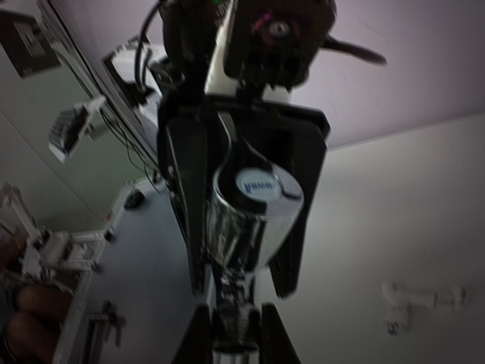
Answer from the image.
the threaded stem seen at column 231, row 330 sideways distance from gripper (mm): left: 4
